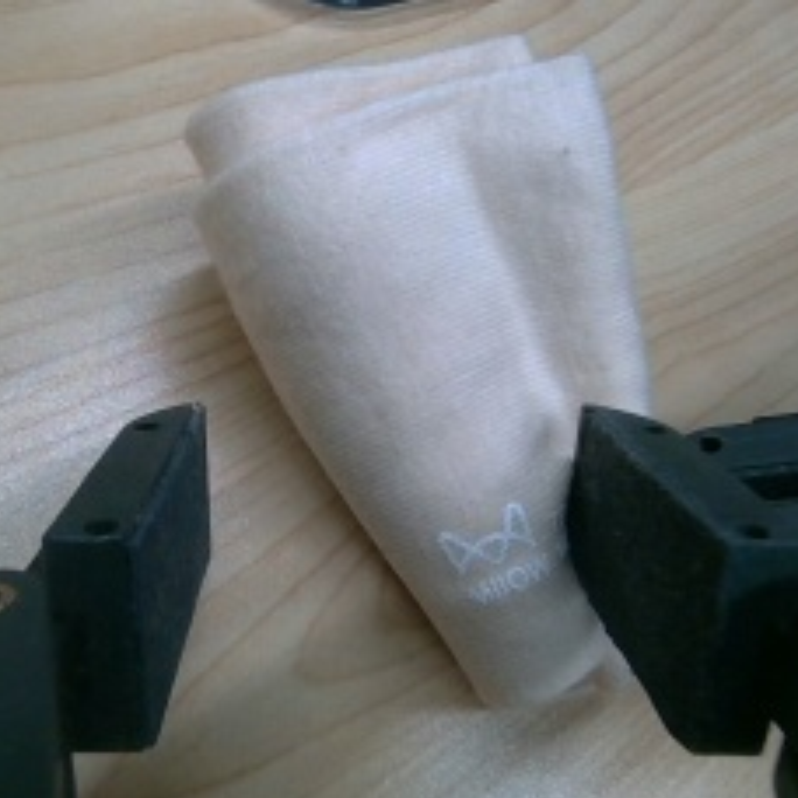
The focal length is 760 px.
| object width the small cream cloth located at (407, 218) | 4.8 cm |
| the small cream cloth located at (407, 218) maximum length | 9.1 cm |
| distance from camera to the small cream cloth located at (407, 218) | 9.3 cm |
